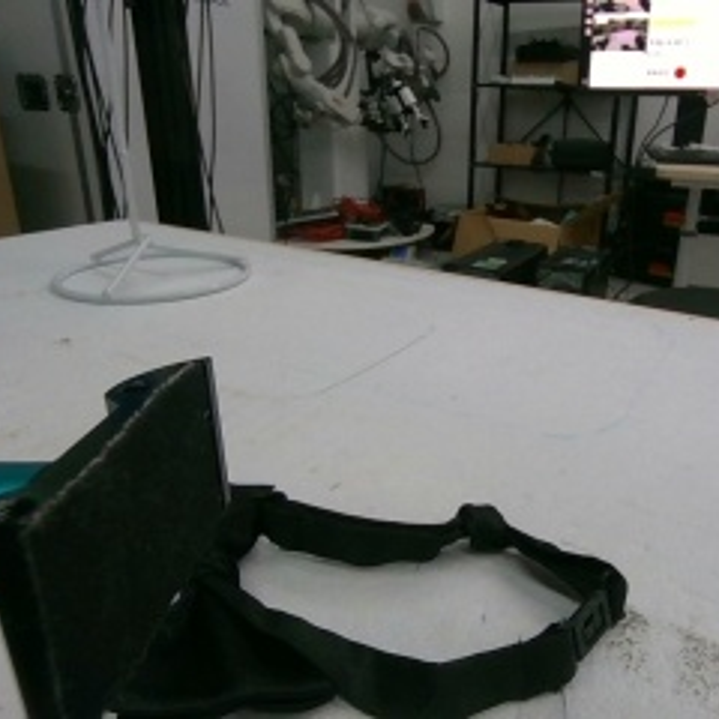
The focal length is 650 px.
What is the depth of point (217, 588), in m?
0.166
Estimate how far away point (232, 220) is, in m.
2.523
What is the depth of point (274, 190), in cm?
300.2
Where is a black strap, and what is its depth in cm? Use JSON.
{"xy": [393, 684], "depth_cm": 15.0}
